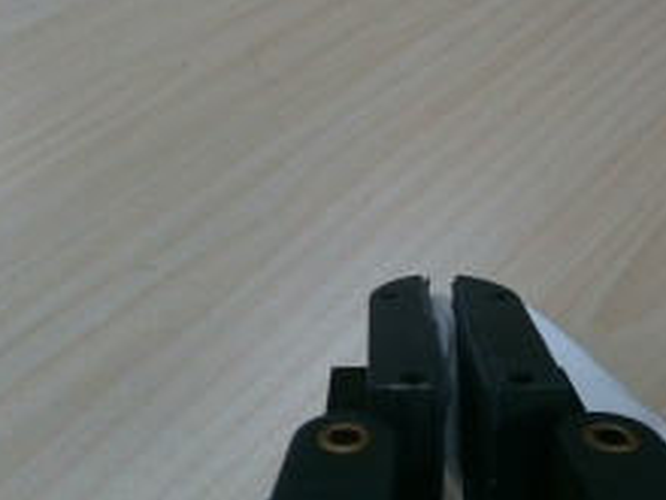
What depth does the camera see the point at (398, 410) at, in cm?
It's roughly 7.7 centimetres from the lens.

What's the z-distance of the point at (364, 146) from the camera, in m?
I'd say 0.238 metres.

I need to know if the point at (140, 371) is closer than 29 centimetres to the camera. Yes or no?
Yes

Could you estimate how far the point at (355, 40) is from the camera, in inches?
Estimated at 10.4 inches.

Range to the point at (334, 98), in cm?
Approximately 24.9 centimetres.

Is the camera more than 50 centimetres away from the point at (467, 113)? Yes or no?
No

